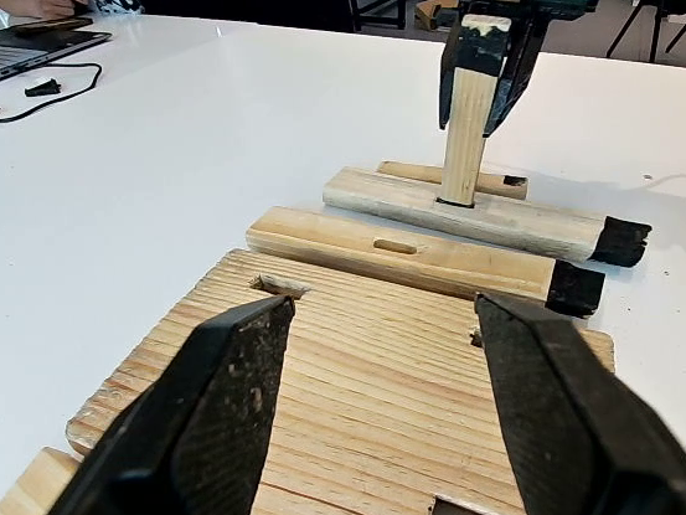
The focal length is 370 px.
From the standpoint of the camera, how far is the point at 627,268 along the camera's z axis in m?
0.249

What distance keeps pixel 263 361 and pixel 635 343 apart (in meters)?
0.233

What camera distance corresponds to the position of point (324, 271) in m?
0.241

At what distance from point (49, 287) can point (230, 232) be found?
12.5cm

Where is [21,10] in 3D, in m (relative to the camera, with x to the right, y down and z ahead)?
(-0.678, -0.521, 0.864)

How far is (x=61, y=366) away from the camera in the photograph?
0.232m

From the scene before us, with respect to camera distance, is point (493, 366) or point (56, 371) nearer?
point (493, 366)

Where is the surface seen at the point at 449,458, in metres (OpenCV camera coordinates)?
(0.044, 0.083, 0.148)

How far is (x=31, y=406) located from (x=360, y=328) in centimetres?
18.5

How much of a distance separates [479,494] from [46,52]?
83.7 centimetres

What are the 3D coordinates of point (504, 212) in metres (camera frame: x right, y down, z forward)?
(0.120, -0.033, 0.273)

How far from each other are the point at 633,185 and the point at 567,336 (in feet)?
1.116

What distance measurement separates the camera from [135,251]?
0.985ft

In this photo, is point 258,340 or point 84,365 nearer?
point 258,340

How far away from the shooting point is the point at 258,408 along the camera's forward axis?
0.249 feet

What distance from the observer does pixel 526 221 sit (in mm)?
265

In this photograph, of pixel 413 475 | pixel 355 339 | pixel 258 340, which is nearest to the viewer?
pixel 258 340

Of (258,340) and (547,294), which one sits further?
(547,294)

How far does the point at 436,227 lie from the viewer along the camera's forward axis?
285mm

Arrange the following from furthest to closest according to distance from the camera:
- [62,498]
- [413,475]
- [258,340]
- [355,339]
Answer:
[355,339], [413,475], [258,340], [62,498]

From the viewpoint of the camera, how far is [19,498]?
0.507 feet

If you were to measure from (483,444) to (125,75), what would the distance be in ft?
2.206

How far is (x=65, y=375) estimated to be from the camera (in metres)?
0.227
